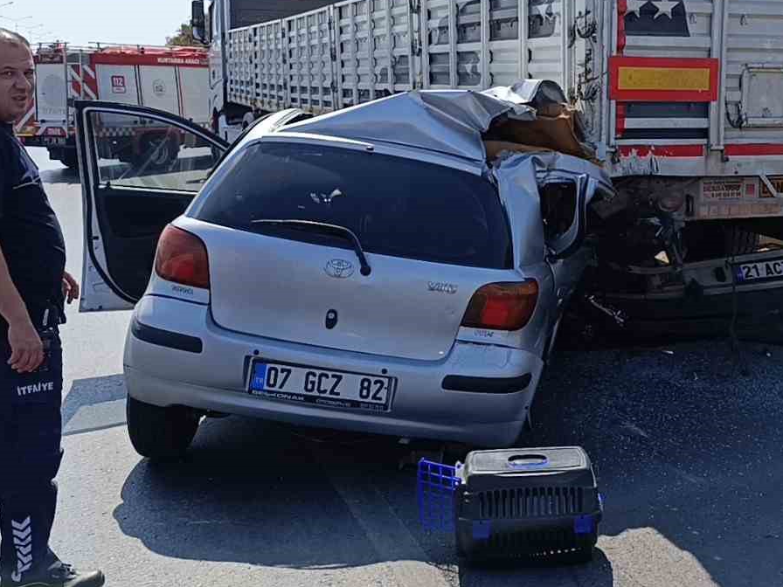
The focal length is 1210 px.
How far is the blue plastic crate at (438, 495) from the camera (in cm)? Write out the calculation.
Opposite edges: (440, 462), (431, 531)
Actual size ≈ 25.7 cm
Size in pixels = √((440 − 431)² + (531 − 462)²) = 70 px
Depth = focal length × actual size ÷ size in pixels = 1210 × 25.7 ÷ 70 = 444.2 cm
